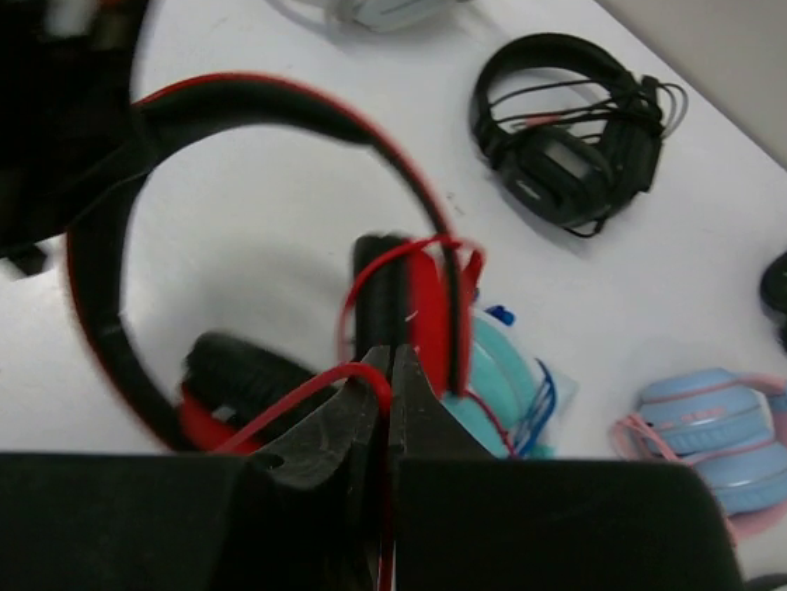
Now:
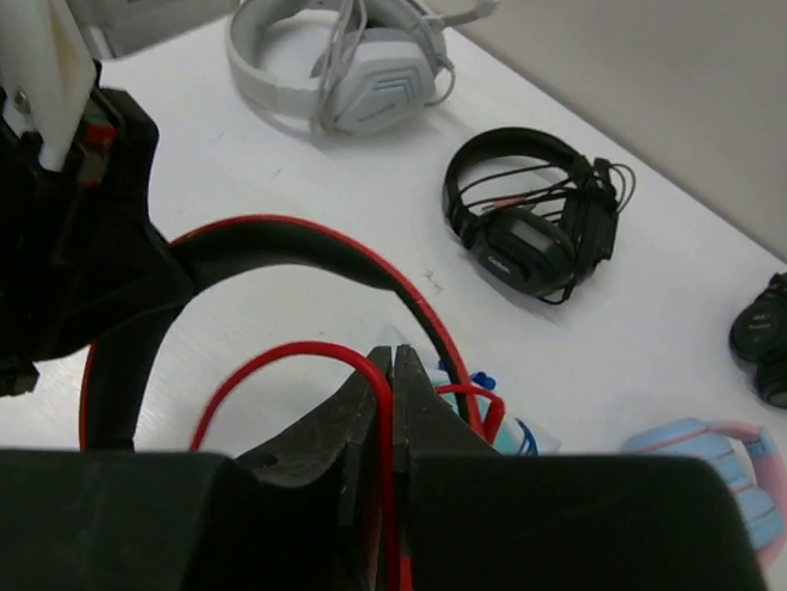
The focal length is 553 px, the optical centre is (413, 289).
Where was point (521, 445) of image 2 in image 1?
[539, 389]
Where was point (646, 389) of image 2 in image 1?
[669, 333]
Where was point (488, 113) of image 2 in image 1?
[527, 15]
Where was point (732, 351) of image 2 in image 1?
[762, 298]
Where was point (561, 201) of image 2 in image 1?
[601, 123]
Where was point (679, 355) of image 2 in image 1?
[706, 300]
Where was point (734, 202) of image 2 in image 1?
[783, 137]
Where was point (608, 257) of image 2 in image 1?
[645, 189]
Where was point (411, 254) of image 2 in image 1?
[432, 172]
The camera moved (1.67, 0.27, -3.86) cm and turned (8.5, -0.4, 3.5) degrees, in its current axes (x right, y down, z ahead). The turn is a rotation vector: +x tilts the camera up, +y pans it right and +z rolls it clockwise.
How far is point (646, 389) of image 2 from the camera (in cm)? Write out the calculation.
Same point in image 1: (669, 333)
Lens distortion: small
Corrected for the turn = (669, 333) rotated by (-8.5, 0.4, -3.5) degrees = (684, 401)
Parallax in x = 684 - 646 = 38 px
Pixels from centre = 684 - 413 = 271 px
Depth = (focal length · move right - pixels from centre · move ahead) / parallax = (553 · 1.67 - 271 · (-3.86)) / 38 = (923.51 - (-1046.06)) / 38 = 1969.57 / 38 = 51.8 cm
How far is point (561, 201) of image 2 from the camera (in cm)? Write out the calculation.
Same point in image 1: (601, 123)
Lens distortion: small
Corrected for the turn = (601, 123) rotated by (-8.5, 0.4, -3.5) degrees = (591, 198)
Parallax in x = 591 - 561 = 30 px
Pixels from centre = 591 - 413 = 178 px
Depth = (focal length · move right - pixels from centre · move ahead) / parallax = (553 · 1.67 - 178 · (-3.86)) / 30 = (923.51 - (-687.08)) / 30 = 1610.59 / 30 = 53.7 cm
